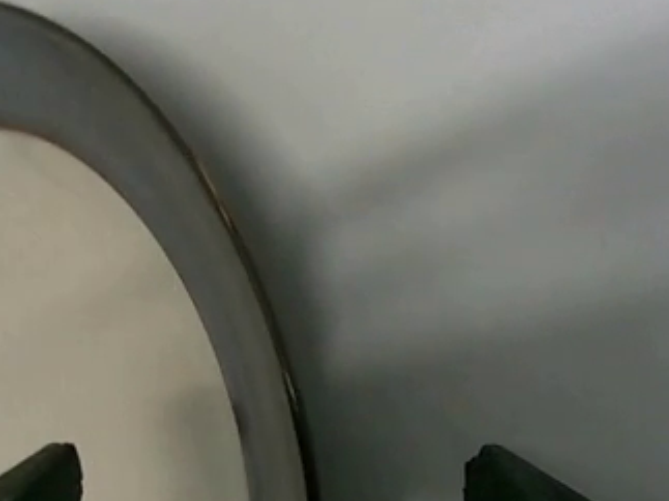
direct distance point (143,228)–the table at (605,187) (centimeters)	9.4
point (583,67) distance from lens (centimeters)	13.6
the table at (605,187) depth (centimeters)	13.5
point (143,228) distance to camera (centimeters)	17.5
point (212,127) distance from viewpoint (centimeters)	18.1
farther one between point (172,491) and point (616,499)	point (172,491)
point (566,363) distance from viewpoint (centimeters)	14.0
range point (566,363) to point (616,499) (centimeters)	2.4
